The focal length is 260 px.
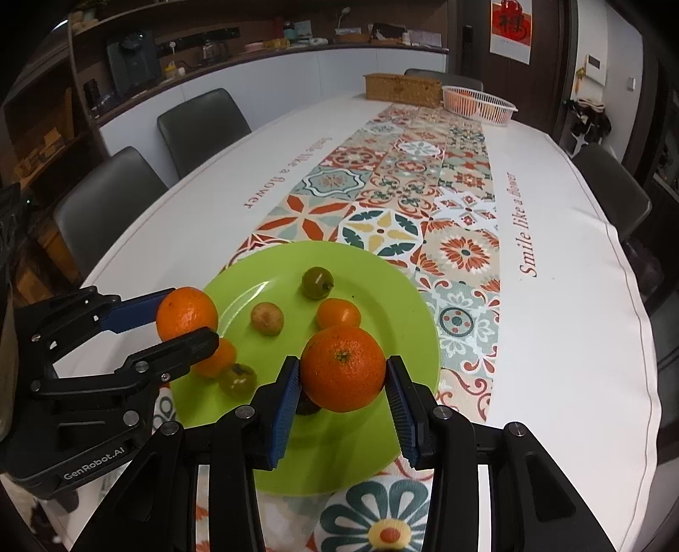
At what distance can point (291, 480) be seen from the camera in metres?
0.133

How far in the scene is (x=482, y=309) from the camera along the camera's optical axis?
22.0 cm

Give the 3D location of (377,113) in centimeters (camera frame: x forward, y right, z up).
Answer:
(60.6, 9.6, 50.3)

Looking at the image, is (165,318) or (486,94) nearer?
(165,318)

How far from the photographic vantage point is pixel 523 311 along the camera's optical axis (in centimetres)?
21.5

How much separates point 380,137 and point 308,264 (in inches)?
15.58

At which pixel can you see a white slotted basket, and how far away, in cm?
(480, 104), 57.2 cm

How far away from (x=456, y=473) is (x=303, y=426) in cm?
14.2

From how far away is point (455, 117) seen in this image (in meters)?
0.606

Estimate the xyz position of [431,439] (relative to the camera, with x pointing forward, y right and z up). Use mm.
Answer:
(66, 26, -43)

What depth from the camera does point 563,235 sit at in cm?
28.0

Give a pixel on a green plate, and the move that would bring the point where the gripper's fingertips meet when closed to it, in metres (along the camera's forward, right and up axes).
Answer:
(272,280), offset (0.112, -0.068, 0.047)

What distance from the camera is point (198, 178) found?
1.428 feet

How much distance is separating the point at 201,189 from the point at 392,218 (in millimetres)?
347

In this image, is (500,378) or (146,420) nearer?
(146,420)

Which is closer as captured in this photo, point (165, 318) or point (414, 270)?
point (165, 318)

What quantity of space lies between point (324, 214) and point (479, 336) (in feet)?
0.740

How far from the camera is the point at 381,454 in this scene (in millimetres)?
140

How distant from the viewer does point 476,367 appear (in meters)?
0.189
